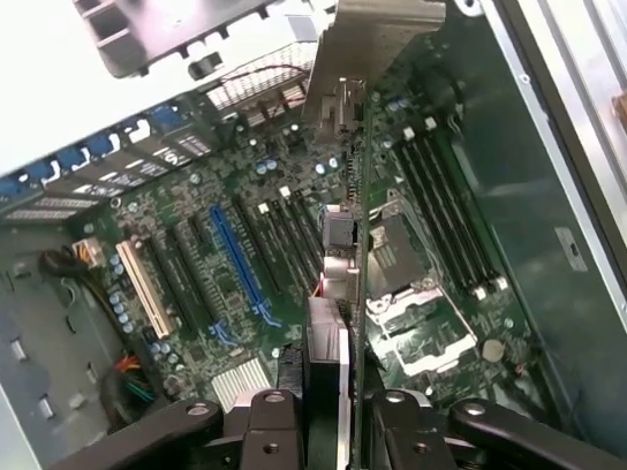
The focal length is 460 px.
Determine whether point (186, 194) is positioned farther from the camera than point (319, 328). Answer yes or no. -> yes
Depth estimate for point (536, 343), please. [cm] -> 39.9
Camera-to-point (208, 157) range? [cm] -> 38.6
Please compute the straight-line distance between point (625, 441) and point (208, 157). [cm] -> 38.2
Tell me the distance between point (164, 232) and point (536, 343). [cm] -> 33.7
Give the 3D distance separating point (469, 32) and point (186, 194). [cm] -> 24.9
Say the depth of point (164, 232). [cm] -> 38.5
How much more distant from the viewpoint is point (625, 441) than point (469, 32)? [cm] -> 5.4
